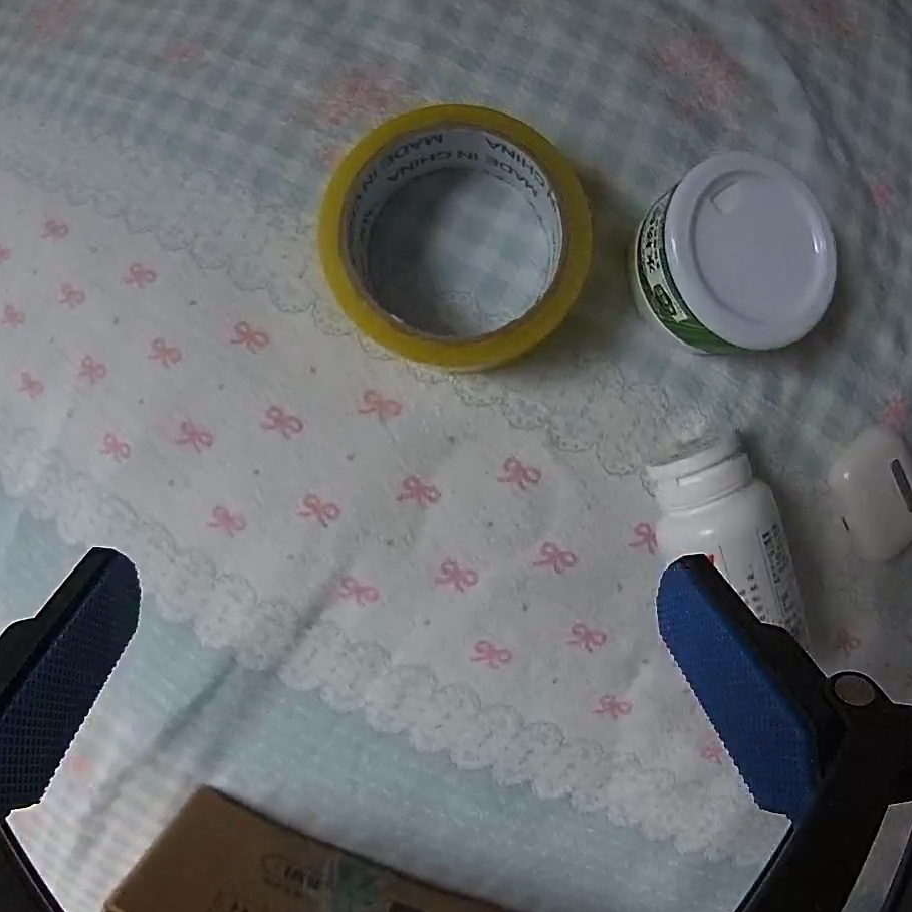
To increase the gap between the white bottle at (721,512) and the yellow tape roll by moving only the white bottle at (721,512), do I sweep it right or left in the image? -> right
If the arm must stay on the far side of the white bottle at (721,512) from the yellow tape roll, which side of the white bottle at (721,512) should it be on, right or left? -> right
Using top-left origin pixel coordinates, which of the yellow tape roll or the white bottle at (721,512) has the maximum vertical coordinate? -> the white bottle
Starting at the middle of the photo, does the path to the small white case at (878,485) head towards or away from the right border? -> towards
